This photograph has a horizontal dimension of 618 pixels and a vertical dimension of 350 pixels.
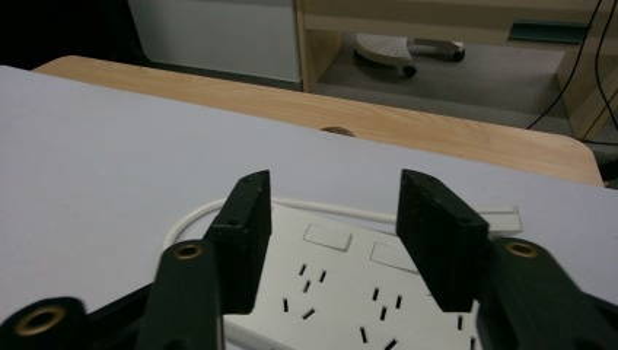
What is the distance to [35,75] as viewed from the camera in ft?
1.53

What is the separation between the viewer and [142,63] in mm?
1547

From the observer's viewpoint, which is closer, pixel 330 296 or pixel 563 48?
pixel 330 296

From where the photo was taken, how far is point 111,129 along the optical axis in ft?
1.16

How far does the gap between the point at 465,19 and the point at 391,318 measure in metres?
1.24

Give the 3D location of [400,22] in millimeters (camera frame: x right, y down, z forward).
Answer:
(346, -574, 1178)

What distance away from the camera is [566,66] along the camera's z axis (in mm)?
1568

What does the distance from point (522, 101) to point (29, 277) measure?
1.79 m

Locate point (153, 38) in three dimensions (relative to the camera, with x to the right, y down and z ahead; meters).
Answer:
(-0.780, -0.696, 1.593)

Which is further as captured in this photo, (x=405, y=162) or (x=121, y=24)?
(x=121, y=24)

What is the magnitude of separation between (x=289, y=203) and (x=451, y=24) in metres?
1.17

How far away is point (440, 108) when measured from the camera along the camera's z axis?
4.801 ft

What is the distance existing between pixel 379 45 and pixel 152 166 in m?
1.71

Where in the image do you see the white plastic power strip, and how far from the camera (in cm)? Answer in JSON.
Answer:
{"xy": [343, 285], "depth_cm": 17.9}

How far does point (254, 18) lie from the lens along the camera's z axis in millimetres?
1356

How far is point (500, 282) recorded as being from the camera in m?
0.06

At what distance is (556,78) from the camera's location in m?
1.62

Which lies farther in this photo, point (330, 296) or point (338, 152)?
point (338, 152)
